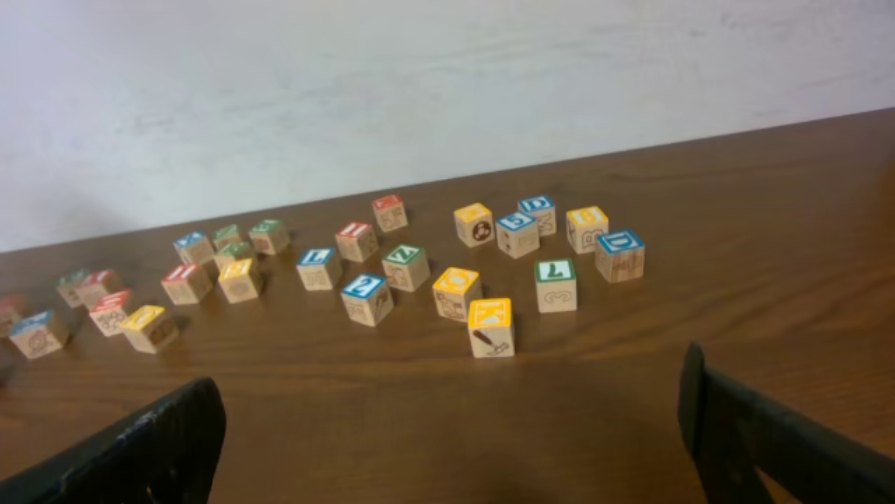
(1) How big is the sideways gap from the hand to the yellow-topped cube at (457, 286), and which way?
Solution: right by 1.0 centimetres
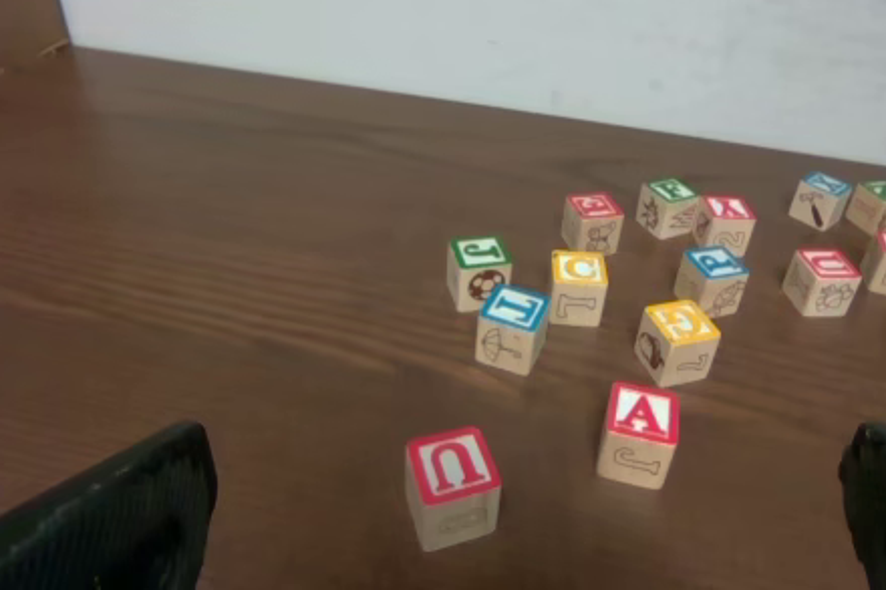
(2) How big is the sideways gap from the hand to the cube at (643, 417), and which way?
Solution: right by 5.2 centimetres
